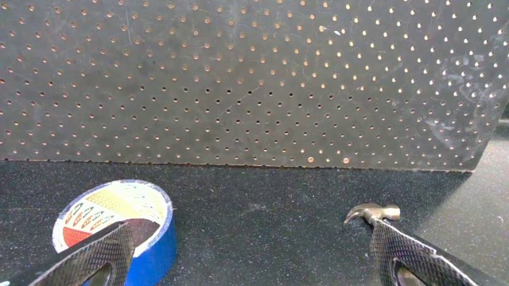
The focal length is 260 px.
Is the fingertip distance to the pegboard located at (274, 83) shorter than 20 in?
Answer:
Yep
How far in the gripper's pointing direction does the tape roll located at (131, 201) lie beyond the fingertips? I need it in inches.
Answer:
4.0 in
Looking at the image, is the tape roll located at (131, 201) situated on the gripper's left or right?
Answer:
Left
